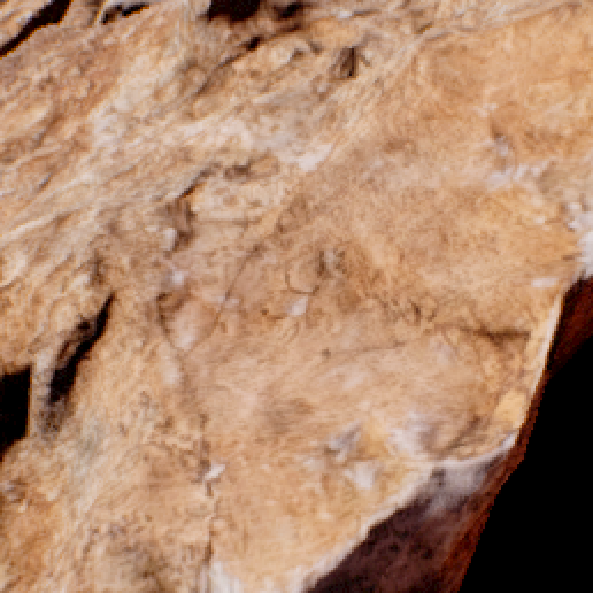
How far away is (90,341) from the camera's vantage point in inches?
780

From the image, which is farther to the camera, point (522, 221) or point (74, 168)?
point (74, 168)

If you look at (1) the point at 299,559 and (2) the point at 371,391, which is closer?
(1) the point at 299,559

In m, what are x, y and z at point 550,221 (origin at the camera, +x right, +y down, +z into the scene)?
(6.26, -1.76, 17.67)

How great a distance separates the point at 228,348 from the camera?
18.4 meters

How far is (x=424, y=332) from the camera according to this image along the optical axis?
1698cm

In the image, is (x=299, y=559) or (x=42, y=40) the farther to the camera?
(x=42, y=40)

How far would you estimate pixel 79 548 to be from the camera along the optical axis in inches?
561

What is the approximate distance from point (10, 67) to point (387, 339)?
2956cm

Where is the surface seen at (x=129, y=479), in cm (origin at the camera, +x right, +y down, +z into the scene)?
(-334, 381, 1515)

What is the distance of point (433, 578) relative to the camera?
43.1 feet

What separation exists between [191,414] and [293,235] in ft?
23.9

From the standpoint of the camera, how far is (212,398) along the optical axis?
16339 millimetres

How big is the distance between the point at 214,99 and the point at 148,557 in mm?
22484

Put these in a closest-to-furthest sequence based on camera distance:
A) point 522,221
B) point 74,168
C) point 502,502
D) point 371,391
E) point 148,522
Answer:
1. point 148,522
2. point 371,391
3. point 522,221
4. point 502,502
5. point 74,168

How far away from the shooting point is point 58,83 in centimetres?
3719

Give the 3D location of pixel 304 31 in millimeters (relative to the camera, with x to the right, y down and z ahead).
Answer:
(553, -11278, 33255)

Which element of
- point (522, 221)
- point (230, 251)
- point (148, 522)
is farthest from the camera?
point (230, 251)

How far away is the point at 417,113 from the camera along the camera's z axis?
72.3 ft

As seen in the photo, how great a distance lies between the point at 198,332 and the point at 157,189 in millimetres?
7417

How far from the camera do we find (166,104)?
33.1 metres

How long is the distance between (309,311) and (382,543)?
7.75 meters

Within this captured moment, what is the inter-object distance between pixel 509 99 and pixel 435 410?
10.4 metres
